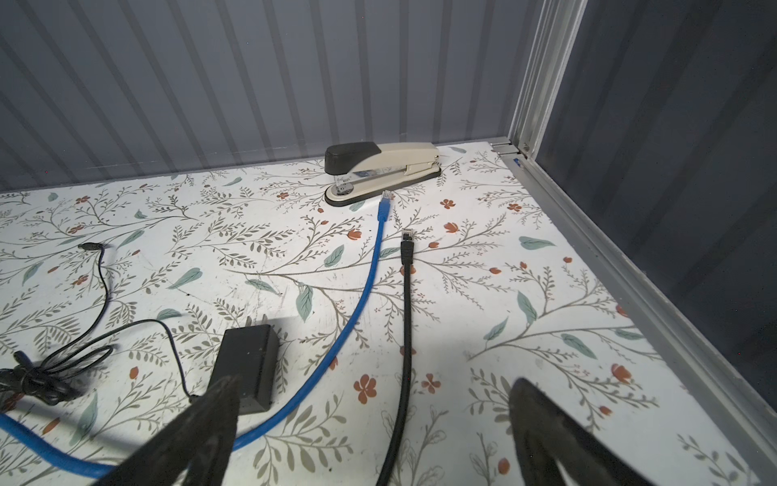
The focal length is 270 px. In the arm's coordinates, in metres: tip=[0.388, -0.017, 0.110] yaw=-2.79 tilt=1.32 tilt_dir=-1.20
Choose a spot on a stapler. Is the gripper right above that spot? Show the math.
Stapler: at (370, 167)
Going straight down, the gripper lands at: (380, 465)
Gap right in the picture ≈ -0.005 m
Gap up in the picture ≈ 0.257 m
Picture right, in the arm's axes = (cos(yaw), sin(yaw)) = (cos(-2.79), sin(-2.79)) = (-0.939, -0.344)
Picture up, in the arm's axes = (-sin(yaw), cos(yaw)) = (0.344, -0.939)
Move = gap right · picture right + gap up · picture up = -0.005 · (-0.939, -0.344) + 0.257 · (0.344, -0.939) = (0.093, -0.240) m
New position = tip + move = (0.388, -0.017) + (0.093, -0.240) = (0.481, -0.257) m
Length of the move = √(0.093² + (-0.240)²) = 0.257 m
Lined up (within 0.02 m)? 0.257 ≥ 0.02, so no
